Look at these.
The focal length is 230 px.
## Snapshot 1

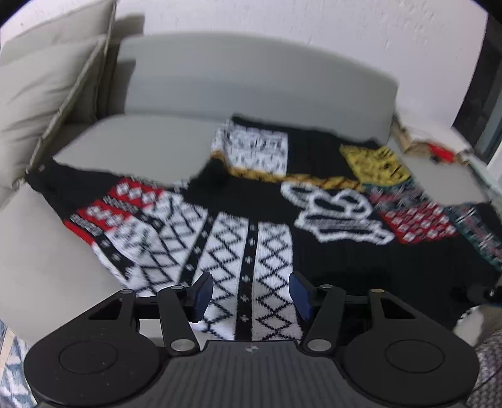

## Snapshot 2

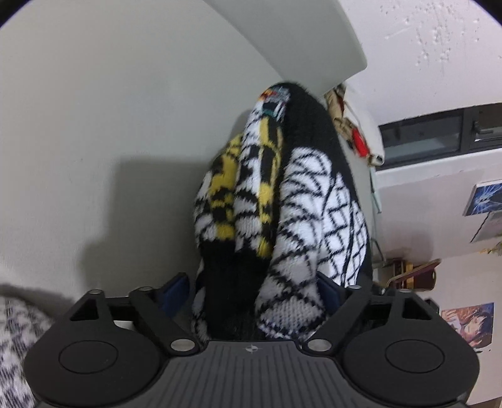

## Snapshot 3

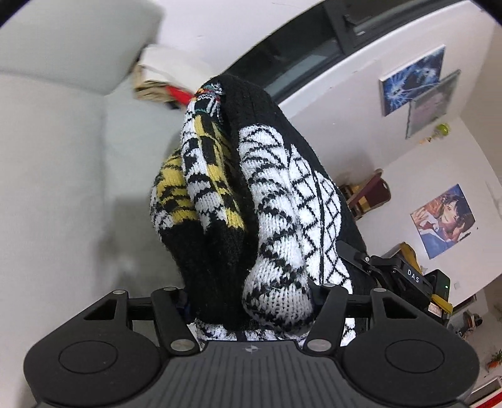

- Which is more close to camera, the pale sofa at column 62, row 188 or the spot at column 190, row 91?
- The pale sofa at column 62, row 188
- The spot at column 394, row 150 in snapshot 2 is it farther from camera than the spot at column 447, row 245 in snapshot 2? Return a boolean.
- False
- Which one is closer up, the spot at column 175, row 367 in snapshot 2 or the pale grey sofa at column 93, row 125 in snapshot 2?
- The spot at column 175, row 367 in snapshot 2
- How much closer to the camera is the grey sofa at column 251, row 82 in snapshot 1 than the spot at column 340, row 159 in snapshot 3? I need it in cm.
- 137.9 cm
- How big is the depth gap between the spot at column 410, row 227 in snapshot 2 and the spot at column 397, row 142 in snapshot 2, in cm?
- 60.3 cm
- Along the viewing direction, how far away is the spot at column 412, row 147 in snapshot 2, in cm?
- 105.2 cm
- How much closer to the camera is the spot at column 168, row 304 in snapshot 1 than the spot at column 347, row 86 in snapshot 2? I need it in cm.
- 43.7 cm
